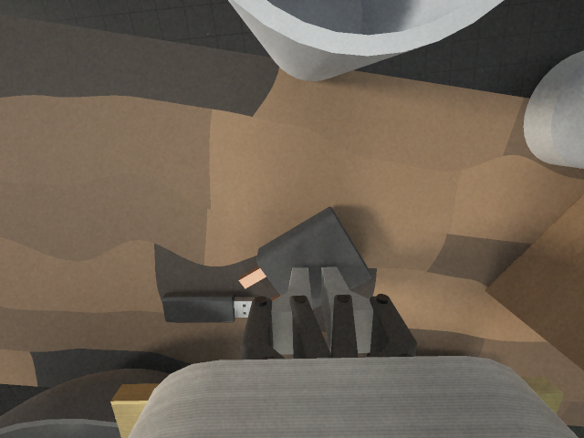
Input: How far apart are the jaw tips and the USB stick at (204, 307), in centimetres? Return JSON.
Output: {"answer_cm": 6.9}
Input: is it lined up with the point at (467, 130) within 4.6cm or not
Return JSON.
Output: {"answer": false}
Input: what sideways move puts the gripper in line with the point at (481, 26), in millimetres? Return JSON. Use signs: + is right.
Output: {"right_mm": 76}
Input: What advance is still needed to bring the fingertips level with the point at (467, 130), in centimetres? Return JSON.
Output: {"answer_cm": 2.4}
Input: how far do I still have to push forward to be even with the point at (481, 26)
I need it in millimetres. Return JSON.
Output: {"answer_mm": 24}
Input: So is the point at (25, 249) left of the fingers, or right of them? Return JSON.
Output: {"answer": "left"}
